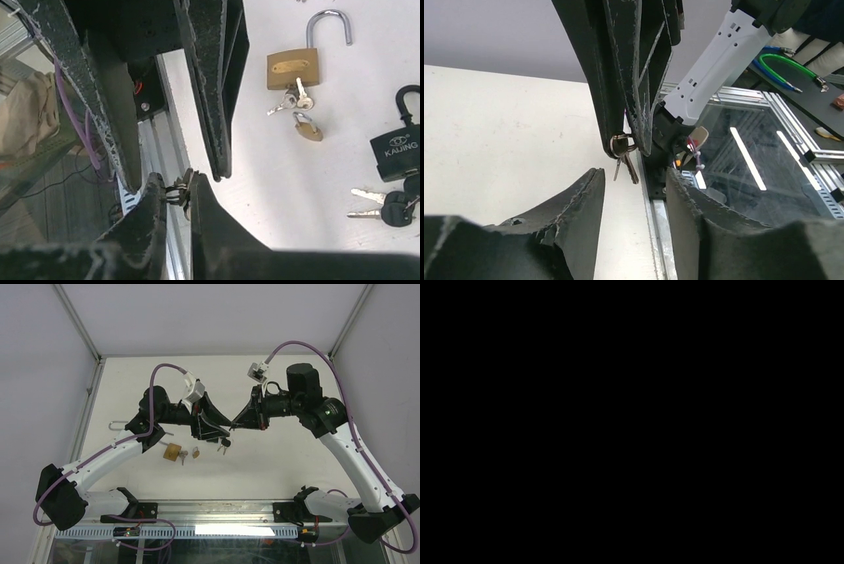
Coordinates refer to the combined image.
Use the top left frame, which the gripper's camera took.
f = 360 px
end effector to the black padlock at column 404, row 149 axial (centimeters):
15
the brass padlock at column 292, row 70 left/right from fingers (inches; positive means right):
6
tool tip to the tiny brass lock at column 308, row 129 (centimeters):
33
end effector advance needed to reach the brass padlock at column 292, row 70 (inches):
11
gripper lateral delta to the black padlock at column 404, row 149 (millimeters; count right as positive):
234
